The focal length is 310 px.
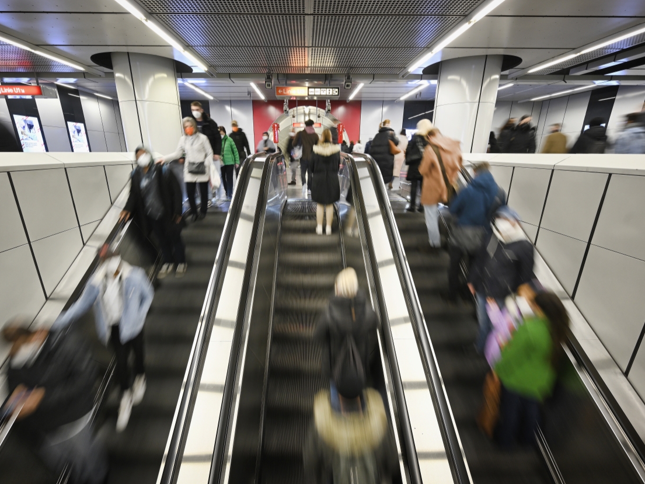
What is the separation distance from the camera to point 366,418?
2050 millimetres

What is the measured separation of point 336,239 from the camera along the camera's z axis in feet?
16.3

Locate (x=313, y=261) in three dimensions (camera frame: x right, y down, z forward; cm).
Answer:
(-15, 29, 463)

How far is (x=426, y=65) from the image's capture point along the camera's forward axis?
9.16 metres

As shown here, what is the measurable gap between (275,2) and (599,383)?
21.1ft

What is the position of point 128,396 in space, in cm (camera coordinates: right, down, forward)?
(-168, 133, 258)

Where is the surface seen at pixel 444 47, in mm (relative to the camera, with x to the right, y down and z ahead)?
(2821, -4530, 7286)

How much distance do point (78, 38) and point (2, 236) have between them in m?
6.31

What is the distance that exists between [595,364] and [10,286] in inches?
204

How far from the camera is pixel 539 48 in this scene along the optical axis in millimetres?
7531

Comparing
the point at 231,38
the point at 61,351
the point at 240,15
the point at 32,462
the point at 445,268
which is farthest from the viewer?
the point at 231,38

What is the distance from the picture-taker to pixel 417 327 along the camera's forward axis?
2822 millimetres

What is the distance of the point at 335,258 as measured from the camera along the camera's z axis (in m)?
4.66

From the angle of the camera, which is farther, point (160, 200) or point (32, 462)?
point (160, 200)

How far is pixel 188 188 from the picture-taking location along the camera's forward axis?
487cm

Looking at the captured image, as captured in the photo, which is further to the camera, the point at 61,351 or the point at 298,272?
the point at 298,272

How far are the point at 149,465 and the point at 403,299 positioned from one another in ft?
8.25

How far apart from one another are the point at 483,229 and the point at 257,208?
9.10 ft

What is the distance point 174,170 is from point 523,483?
4525mm

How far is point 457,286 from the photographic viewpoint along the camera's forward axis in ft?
11.9

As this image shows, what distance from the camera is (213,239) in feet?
15.9

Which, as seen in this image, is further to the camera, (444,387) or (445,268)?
(445,268)

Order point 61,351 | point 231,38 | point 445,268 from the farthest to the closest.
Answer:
point 231,38 → point 445,268 → point 61,351
